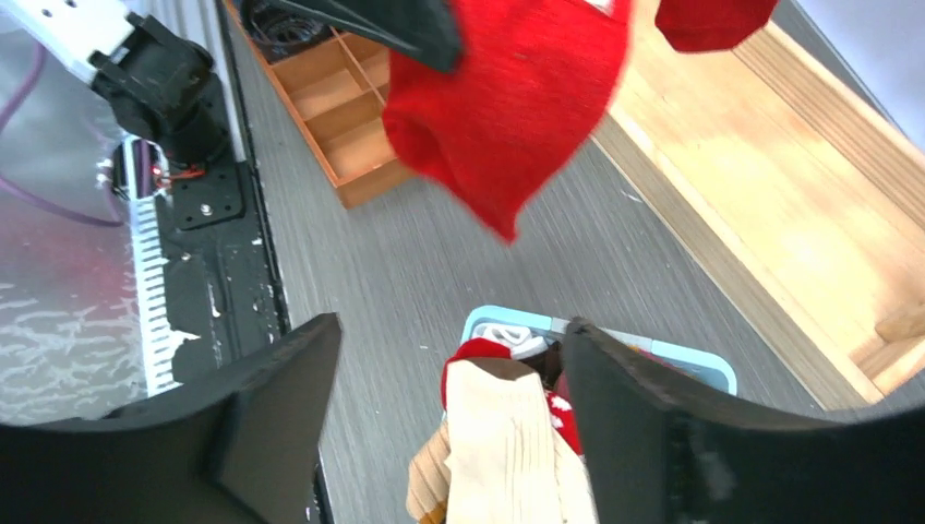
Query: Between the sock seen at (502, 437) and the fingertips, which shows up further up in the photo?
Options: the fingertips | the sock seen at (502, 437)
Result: the fingertips
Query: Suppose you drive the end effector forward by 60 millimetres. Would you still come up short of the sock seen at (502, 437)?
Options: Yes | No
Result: No
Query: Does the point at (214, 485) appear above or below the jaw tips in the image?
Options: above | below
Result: below
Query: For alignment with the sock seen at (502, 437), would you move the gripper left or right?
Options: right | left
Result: right
